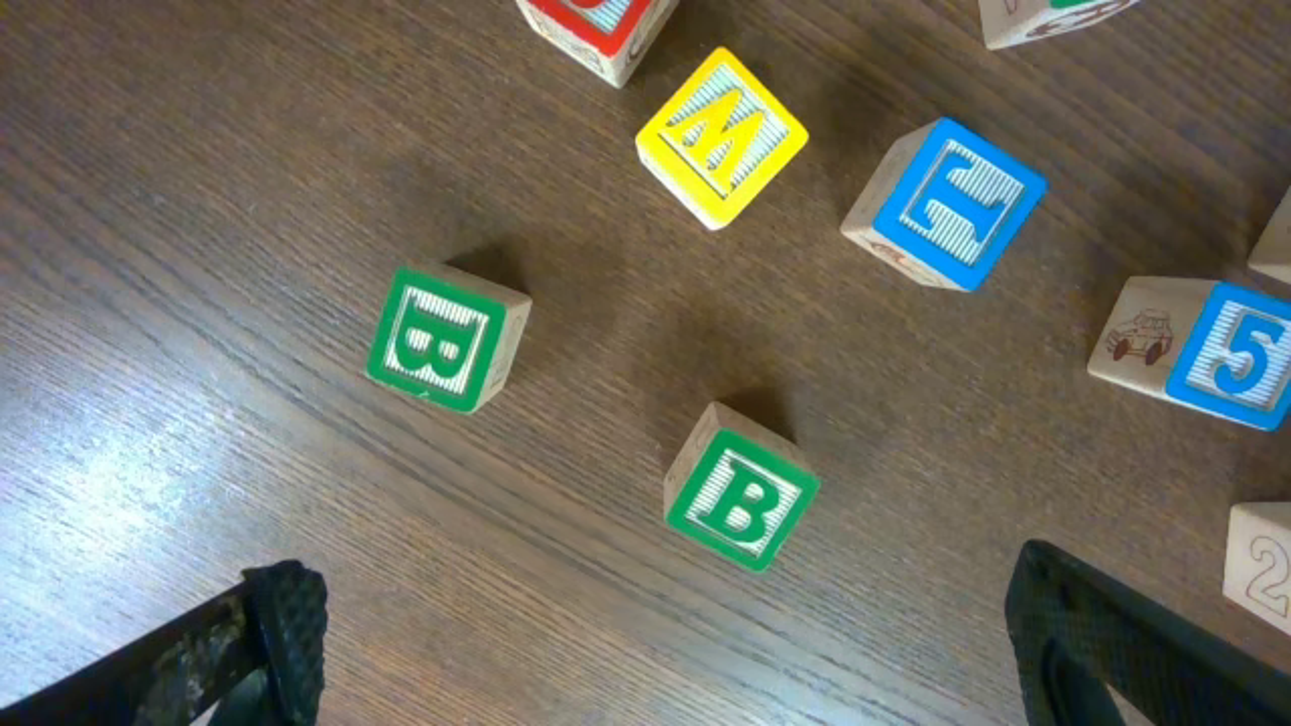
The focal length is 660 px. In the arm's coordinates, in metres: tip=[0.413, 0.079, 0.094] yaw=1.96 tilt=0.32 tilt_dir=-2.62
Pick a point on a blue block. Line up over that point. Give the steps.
Blue block: pixel (1231, 380)
Going straight down, the gripper lands at: (657, 430)
Offset right in the image: about 0.139 m
Offset up in the image: about 0.023 m
Image right, in the arm's axes = (cos(yaw), sin(yaw)) = (cos(1.96), sin(1.96)) = (-0.379, 0.925)
Image up, in the arm's axes = (-sin(yaw), cos(yaw)) = (-0.925, -0.379)
Move = offset right * image right + offset up * image up = 0.139 * (-0.379, 0.925) + 0.023 * (-0.925, -0.379) = (-0.074, 0.120) m
New position = tip + move = (0.413, 0.079) + (-0.074, 0.120) = (0.339, 0.199) m
Length of the move = sqrt((-0.074)^2 + 0.120^2) = 0.141 m
Lined up already (within 0.02 m)? 0.141 >= 0.02, so no
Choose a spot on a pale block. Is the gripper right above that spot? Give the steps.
Pale block: pixel (1257, 567)
Going straight down, the gripper lands at: (657, 430)
Offset right in the image: about 0.173 m
Offset up in the image: about -0.034 m
Image right, in the arm's axes = (cos(yaw), sin(yaw)) = (cos(1.96), sin(1.96)) = (-0.379, 0.925)
Image up, in the arm's axes = (-sin(yaw), cos(yaw)) = (-0.925, -0.379)
Move = offset right * image right + offset up * image up = 0.173 * (-0.379, 0.925) + (-0.034) * (-0.925, -0.379) = (-0.034, 0.173) m
New position = tip + move = (0.413, 0.079) + (-0.034, 0.173) = (0.379, 0.252) m
Length of the move = sqrt((-0.034)^2 + 0.173^2) = 0.176 m
Lined up (within 0.02 m)? 0.176 >= 0.02, so no
